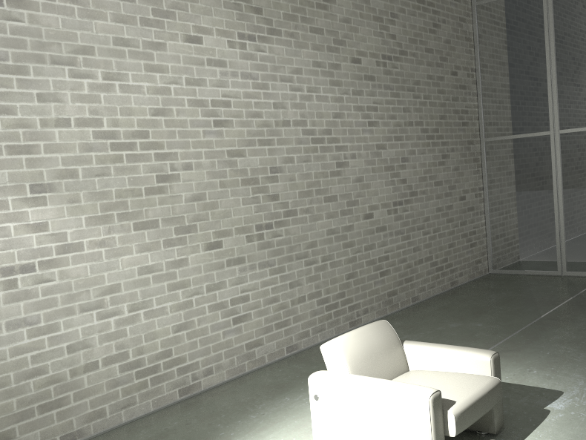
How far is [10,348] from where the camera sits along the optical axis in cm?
425

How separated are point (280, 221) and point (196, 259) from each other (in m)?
1.13

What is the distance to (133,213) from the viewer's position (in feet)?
16.5

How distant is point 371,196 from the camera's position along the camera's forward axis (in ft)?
24.9

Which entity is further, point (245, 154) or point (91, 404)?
point (245, 154)

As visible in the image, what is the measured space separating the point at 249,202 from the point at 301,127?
1.09 metres

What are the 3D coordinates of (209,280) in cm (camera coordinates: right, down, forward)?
(-72, 52, 562)

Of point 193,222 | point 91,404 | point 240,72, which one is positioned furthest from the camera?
point 240,72

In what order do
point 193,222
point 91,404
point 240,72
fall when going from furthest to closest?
1. point 240,72
2. point 193,222
3. point 91,404

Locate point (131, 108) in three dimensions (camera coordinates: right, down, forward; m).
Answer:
(-1.24, -0.85, 5.04)

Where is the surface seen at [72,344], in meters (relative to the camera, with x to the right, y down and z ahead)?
(-1.56, 0.88, 4.60)

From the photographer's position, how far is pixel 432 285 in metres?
8.64

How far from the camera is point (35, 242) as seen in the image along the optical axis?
4405 millimetres

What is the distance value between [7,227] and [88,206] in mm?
623

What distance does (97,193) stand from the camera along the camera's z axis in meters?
4.79

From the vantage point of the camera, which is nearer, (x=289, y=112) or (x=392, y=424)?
(x=392, y=424)

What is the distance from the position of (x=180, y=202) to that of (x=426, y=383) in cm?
249

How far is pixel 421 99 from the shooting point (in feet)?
28.0

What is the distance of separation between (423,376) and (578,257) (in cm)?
589

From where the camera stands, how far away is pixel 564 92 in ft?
29.7

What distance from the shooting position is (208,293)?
5602mm

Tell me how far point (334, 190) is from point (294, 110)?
1011mm

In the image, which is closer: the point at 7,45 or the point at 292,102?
the point at 7,45
